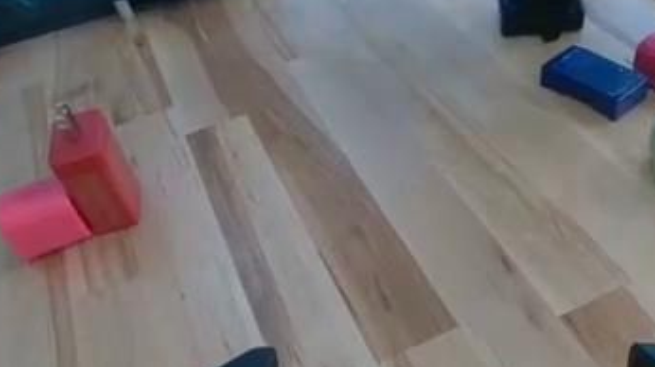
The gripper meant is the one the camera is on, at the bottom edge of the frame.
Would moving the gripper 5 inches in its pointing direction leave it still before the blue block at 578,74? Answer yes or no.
Yes.

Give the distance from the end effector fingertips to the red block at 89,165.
11.6 inches.

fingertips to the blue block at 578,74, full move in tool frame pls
Right by 3.9 inches; up by 1.1 inches; forward by 12.5 inches.

